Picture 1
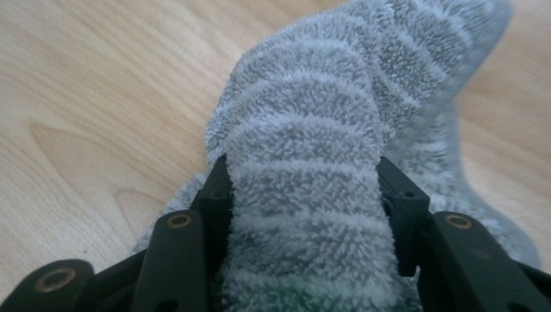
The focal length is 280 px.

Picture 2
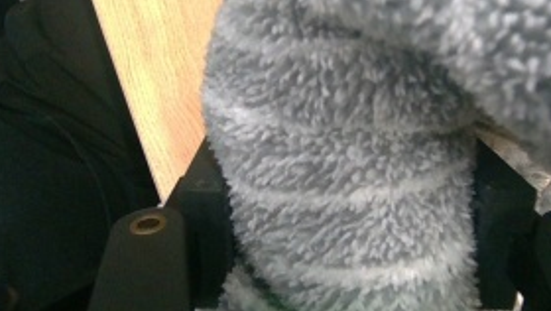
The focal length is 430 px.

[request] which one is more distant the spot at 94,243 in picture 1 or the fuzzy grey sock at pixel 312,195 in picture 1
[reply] The spot at 94,243 in picture 1
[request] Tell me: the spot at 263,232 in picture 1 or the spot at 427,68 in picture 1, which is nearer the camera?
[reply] The spot at 263,232 in picture 1
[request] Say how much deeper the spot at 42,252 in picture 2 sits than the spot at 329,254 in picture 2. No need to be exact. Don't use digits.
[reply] Fifteen centimetres
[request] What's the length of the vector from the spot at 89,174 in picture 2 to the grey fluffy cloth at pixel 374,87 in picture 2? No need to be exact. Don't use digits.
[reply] Twenty-three centimetres
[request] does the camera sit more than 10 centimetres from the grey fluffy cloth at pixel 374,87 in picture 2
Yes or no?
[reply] No
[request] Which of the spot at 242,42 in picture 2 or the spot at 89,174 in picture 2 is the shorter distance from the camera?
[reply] The spot at 242,42 in picture 2
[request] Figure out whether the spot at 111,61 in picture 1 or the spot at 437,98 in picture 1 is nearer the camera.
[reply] The spot at 437,98 in picture 1
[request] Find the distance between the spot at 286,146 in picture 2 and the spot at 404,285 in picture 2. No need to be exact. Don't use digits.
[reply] Three centimetres
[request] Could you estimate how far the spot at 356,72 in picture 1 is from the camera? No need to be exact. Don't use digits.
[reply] Nine centimetres
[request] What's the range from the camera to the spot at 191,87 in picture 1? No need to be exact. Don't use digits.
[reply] Fourteen centimetres
